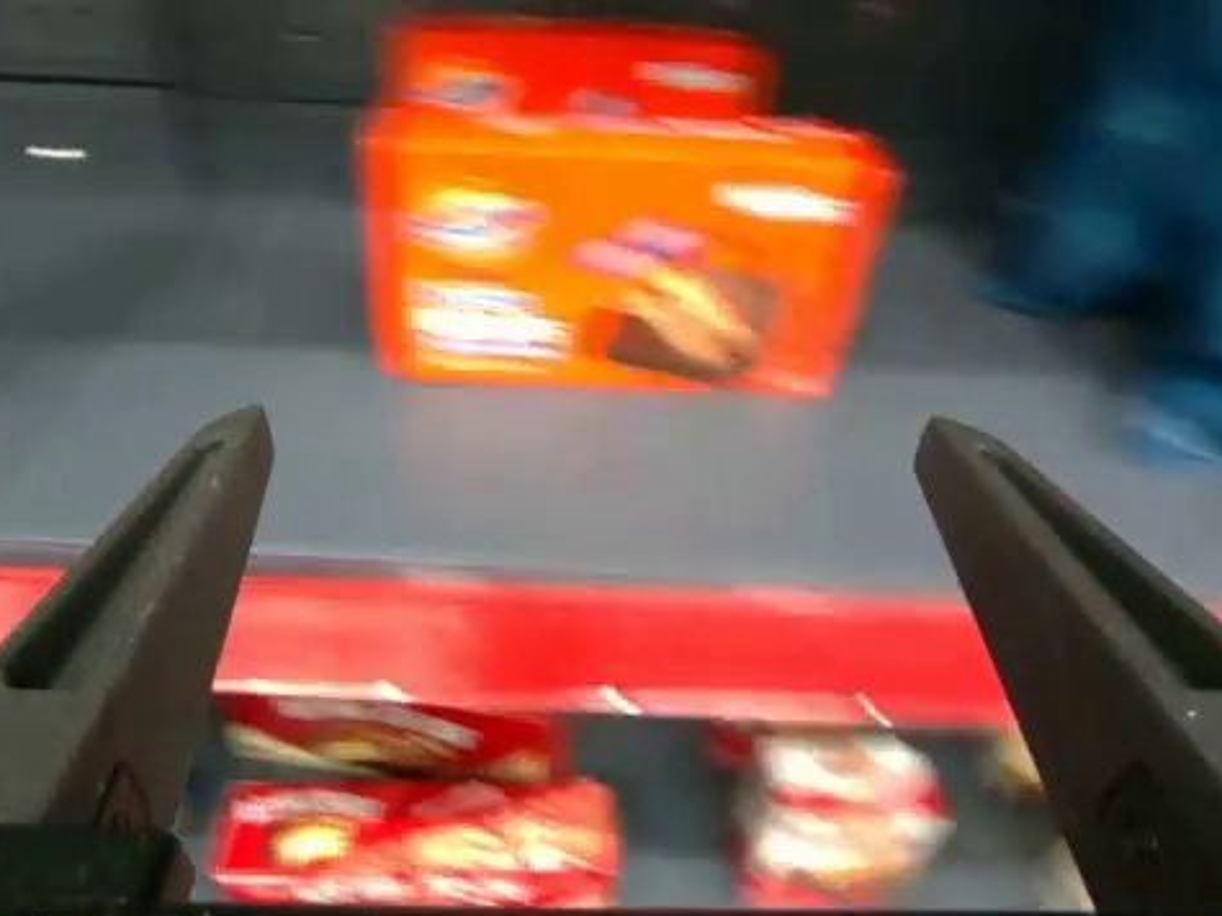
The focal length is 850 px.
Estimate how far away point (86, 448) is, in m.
0.313
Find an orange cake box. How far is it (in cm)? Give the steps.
Location: (446, 845)
Endpoints: (217, 843), (618, 843)
Apparent span = 618 - 217 = 401 px
Real span ≈ 23.0 cm
Depth = focal length * real span / apparent span = 850 * 23.0 / 401 = 48.8 cm
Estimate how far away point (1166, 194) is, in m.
0.373
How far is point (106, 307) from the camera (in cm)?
38.5
